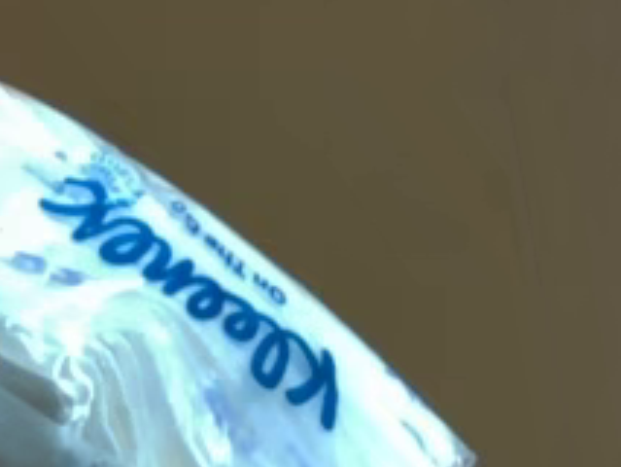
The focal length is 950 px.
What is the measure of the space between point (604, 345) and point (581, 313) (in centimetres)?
1.4

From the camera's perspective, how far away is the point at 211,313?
0.265 feet

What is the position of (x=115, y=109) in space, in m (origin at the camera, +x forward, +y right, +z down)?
(0.350, -0.073, -0.047)

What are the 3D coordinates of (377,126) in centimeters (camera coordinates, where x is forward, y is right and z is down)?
(33.2, 2.1, -3.6)

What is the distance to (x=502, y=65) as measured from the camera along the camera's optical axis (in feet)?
1.03

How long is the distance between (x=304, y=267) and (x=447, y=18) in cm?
10.3

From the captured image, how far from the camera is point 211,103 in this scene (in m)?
0.34

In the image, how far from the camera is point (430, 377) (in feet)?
1.21

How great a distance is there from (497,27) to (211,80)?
3.79 inches

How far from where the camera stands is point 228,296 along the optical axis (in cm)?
8.3

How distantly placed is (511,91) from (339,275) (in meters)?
0.09

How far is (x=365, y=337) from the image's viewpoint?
14.43 inches

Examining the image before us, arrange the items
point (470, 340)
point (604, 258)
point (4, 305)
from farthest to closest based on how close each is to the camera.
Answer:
point (470, 340), point (604, 258), point (4, 305)

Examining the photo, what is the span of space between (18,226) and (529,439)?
12.44 inches

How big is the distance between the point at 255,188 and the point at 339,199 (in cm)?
3.1

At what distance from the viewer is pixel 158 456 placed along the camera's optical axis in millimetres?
71

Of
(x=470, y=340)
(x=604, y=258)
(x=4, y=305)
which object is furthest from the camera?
(x=470, y=340)

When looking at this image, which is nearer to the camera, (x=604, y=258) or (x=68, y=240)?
(x=68, y=240)

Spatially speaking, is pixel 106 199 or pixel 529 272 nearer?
pixel 106 199

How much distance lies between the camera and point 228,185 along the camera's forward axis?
353mm

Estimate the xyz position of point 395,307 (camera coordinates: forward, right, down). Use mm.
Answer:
(359, 29, 27)

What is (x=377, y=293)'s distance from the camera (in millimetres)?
358
